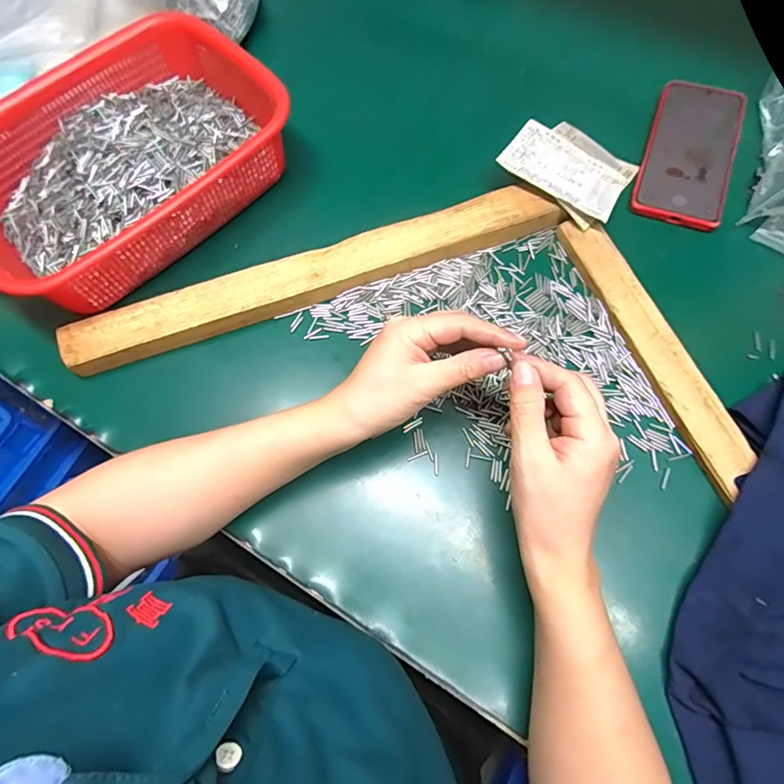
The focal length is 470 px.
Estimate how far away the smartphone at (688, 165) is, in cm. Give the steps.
Opposite edges: (706, 85), (674, 225)
Real span across the view ≈ 13.7 cm
Apparent span = √((706 − 674)² + (225 − 85)²) = 144 px
Distance from the camera = focal length × real span / apparent span = 470 × 13.7 / 144 = 44.7 cm
